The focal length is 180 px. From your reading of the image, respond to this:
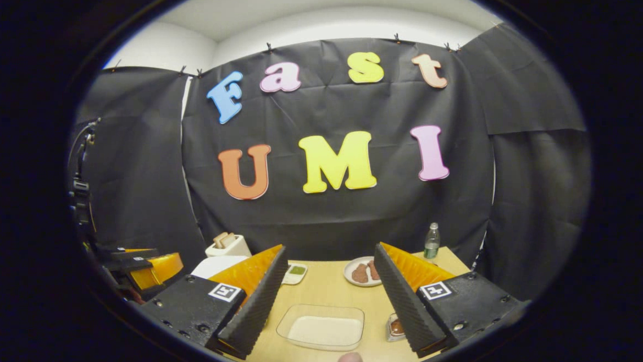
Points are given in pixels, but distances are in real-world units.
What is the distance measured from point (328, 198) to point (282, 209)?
24.0 cm

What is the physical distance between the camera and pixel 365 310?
0.402 meters

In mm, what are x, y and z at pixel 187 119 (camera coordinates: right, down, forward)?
(-769, -390, 731)

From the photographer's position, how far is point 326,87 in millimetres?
814

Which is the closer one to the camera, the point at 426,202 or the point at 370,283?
the point at 370,283

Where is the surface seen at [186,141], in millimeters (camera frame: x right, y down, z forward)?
(-757, -243, 750)

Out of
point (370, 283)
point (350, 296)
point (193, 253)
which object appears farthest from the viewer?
point (193, 253)

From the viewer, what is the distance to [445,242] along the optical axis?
2.497ft

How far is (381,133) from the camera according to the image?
0.808 metres

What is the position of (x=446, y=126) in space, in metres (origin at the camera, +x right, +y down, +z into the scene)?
(0.666, -0.331, 0.729)

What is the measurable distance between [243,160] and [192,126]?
40.8 cm

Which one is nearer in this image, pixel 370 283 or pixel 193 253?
pixel 370 283

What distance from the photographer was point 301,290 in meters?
0.550

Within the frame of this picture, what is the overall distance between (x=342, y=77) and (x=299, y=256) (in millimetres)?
1114

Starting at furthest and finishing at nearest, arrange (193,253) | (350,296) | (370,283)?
(193,253) → (370,283) → (350,296)

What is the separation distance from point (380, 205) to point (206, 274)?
0.808 m

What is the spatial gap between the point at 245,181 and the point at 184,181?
42.5cm

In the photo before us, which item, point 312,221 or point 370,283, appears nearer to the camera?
point 370,283

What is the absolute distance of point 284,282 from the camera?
588 mm

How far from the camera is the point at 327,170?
0.844m

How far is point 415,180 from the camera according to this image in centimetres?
77.9

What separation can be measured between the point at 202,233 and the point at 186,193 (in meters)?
0.314

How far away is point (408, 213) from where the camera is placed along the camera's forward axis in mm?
786
